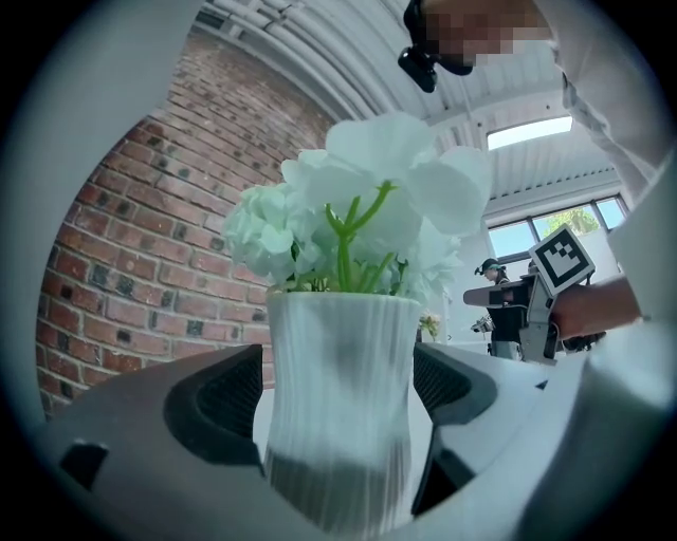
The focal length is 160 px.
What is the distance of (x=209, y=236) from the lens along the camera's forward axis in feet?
1.234

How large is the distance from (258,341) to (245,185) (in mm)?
525

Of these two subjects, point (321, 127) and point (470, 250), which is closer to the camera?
point (321, 127)

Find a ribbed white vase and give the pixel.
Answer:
(341,402)

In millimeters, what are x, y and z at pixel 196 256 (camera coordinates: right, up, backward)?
(-386, 33, -342)

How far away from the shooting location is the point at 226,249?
1.348ft

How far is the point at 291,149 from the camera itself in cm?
66.4

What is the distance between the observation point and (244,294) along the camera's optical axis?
432mm

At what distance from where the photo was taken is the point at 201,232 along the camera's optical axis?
0.359 m

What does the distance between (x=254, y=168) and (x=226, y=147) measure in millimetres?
133

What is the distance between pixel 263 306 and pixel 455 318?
2503mm

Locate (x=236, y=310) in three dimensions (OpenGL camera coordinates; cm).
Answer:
(-29.7, -11.9, -40.3)

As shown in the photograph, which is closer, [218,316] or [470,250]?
[218,316]

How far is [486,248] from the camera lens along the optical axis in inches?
79.65

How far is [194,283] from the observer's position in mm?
330

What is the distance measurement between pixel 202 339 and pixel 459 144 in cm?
273.4

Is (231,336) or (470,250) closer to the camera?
(231,336)

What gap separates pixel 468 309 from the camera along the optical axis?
75.00 inches
